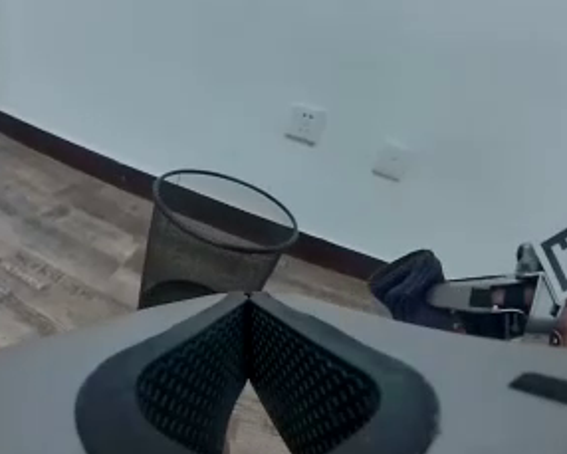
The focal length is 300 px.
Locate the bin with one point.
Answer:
(215, 232)

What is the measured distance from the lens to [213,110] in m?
0.75

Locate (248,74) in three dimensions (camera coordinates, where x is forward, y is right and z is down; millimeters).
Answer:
(706, -86, -397)

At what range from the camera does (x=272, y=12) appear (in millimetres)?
630

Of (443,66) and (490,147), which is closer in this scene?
(443,66)

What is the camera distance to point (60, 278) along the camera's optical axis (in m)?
0.53

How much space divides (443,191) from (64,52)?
4.078ft

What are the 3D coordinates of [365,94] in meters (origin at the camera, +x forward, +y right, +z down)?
(0.723, 0.224, -0.338)

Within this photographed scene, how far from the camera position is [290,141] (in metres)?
0.79

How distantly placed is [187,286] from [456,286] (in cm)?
34.5

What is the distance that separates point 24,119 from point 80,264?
668 mm

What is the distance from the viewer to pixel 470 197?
2.789 feet

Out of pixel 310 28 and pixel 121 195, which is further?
pixel 121 195

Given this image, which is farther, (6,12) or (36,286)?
(6,12)

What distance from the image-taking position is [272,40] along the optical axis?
664mm

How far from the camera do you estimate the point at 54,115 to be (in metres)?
0.77

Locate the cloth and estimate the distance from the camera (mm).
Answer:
(411,284), 321 mm

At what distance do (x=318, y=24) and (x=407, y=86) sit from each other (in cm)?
28.8

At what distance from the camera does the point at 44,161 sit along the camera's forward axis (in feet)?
2.62
